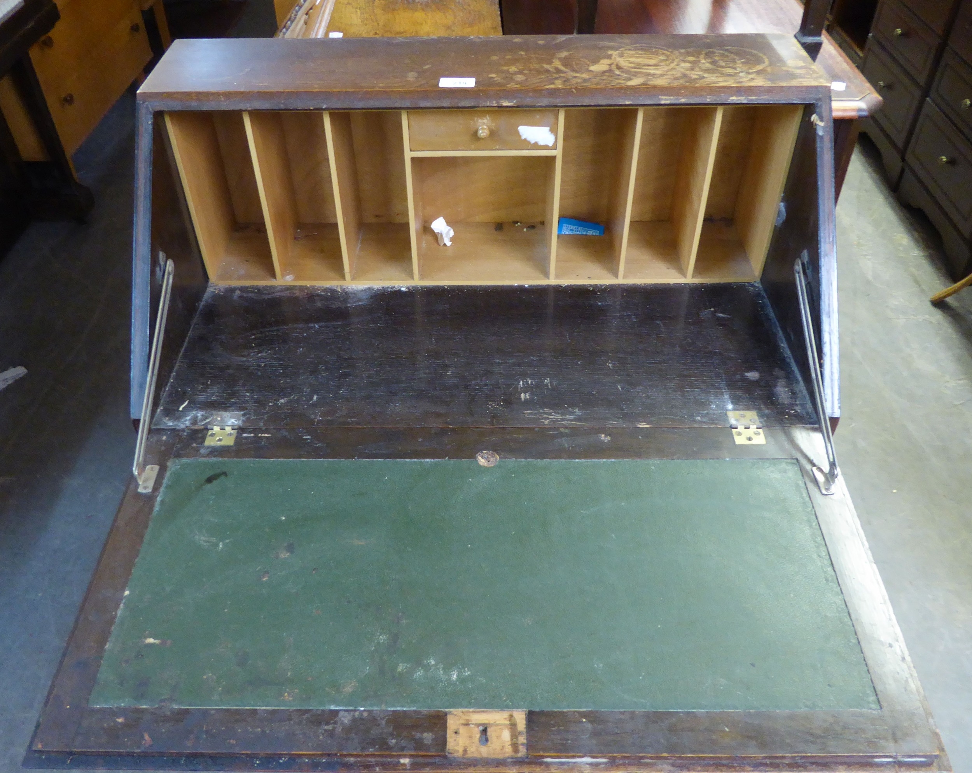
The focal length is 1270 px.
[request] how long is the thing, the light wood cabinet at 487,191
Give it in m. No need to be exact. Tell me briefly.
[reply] close to 0.7 meters
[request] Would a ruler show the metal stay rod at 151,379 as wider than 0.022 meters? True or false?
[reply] False
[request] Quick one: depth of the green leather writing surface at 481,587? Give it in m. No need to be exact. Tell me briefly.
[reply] About 1.2 meters.
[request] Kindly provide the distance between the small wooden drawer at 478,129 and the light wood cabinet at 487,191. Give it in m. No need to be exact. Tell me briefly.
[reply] Roughly 0.2 meters.
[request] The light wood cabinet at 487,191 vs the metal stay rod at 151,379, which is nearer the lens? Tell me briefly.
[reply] The closer one is the metal stay rod.
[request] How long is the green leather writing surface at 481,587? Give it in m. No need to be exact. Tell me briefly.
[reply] Roughly 0.7 meters at its longest.
